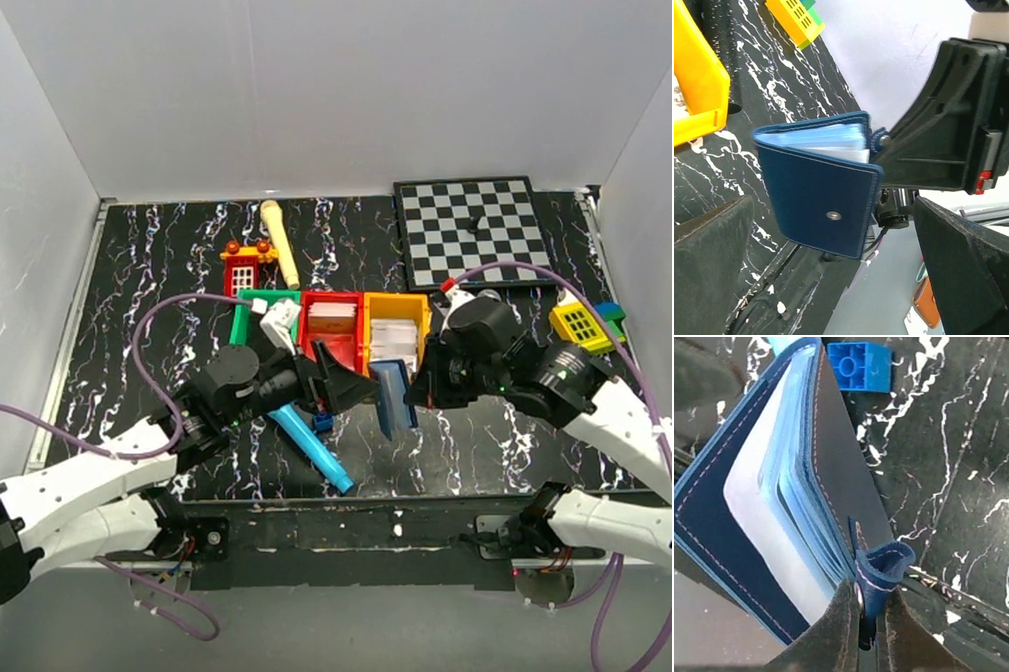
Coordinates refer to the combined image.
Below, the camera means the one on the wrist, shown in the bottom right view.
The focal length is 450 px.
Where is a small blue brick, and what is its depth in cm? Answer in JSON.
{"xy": [859, 367], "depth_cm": 31.4}
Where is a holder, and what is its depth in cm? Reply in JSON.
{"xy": [766, 487], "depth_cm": 11.7}
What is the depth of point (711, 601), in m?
0.506
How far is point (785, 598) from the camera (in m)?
0.147
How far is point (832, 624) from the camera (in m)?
0.102
